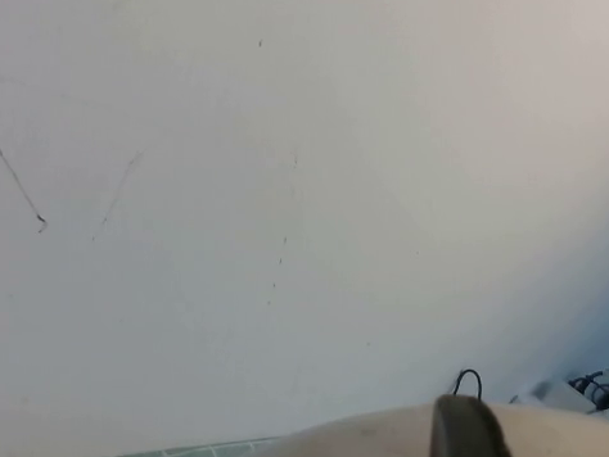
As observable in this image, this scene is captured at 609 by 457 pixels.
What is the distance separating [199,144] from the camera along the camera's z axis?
47.3 centimetres

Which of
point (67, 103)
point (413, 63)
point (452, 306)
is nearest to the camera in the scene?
point (67, 103)

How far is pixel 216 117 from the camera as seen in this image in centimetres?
46.8

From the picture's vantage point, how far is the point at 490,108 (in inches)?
23.50

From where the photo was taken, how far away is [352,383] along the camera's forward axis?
28.17 inches

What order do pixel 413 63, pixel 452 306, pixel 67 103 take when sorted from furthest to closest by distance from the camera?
1. pixel 452 306
2. pixel 413 63
3. pixel 67 103

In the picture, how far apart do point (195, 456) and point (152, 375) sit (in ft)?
0.405

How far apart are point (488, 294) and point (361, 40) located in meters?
0.347

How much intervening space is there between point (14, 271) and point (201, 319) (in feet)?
0.479

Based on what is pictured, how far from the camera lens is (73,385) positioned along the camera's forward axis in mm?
537

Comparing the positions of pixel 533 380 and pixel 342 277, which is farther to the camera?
pixel 533 380

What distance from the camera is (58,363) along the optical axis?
20.44 inches

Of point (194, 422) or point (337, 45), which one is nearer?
point (337, 45)

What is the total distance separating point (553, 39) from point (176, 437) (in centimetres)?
42.6

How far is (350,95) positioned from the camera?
51.3 centimetres

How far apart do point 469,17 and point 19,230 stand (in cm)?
32.0

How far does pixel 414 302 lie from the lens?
27.27 inches

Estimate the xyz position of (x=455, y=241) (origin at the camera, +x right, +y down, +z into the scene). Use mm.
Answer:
(131, 12, 673)

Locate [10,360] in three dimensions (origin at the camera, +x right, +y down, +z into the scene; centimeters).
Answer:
(-18.9, 8.5, 49.6)

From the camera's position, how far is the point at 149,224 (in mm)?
490

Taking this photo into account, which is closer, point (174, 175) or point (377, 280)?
point (174, 175)

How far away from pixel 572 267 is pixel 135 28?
557 millimetres

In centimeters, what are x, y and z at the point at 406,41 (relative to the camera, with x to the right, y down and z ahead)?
(6.6, -12.1, 51.3)
